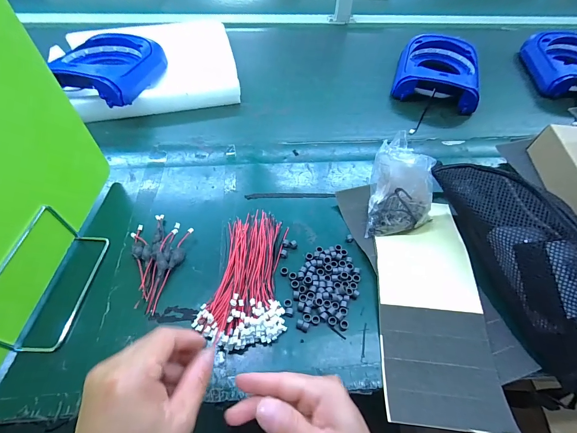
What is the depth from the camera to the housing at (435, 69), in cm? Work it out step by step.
Edge pixels: (397, 63), (479, 82)
Real span across the view ≈ 18.8 cm
Span in the image = √((479 - 397)² + (82 - 63)²) = 84 px
Focal length ≈ 300 px
Depth = focal length × real span / span in the image = 300 × 18.8 / 84 = 67.1 cm
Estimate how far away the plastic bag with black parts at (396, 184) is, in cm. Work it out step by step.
Edge pixels: (403, 131), (392, 234)
Real span across the view ≈ 14.7 cm
Span in the image = √((403 - 392)² + (234 - 131)²) = 104 px
Depth = focal length × real span / span in the image = 300 × 14.7 / 104 = 42.4 cm
